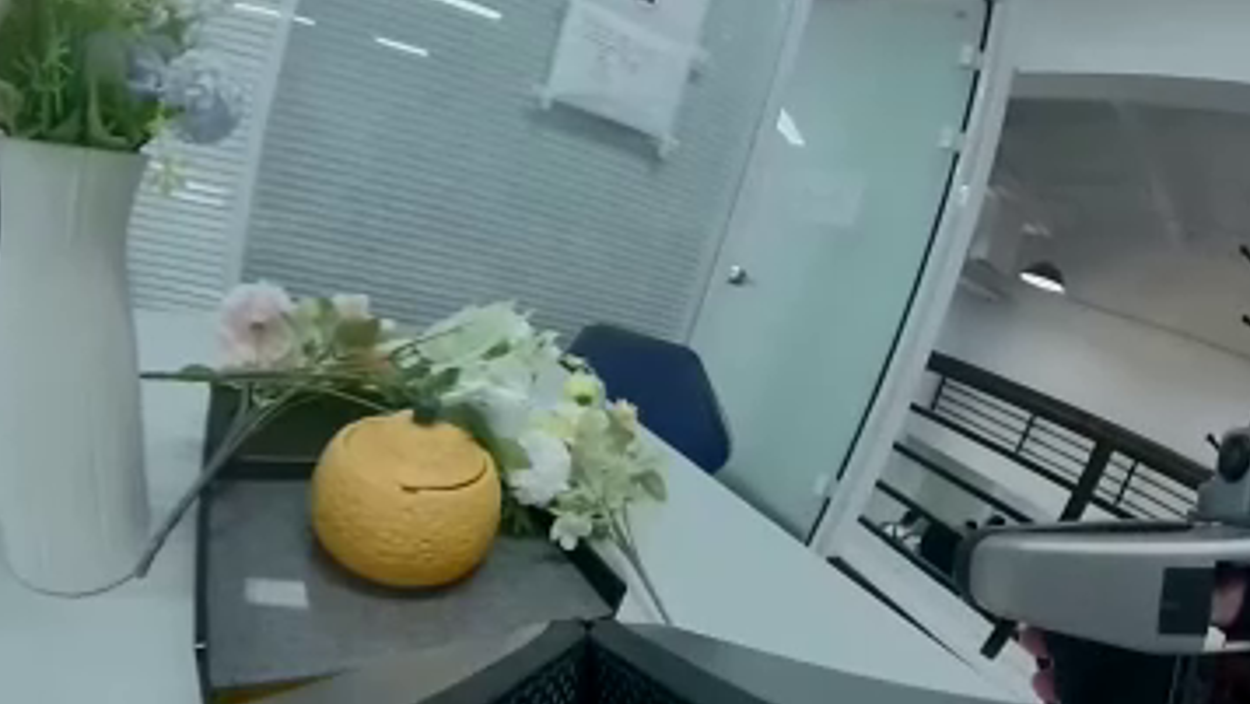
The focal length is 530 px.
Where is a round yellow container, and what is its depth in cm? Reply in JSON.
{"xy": [407, 502], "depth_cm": 22.4}
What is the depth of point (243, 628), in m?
0.184
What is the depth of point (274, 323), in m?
0.385
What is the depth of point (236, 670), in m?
0.164
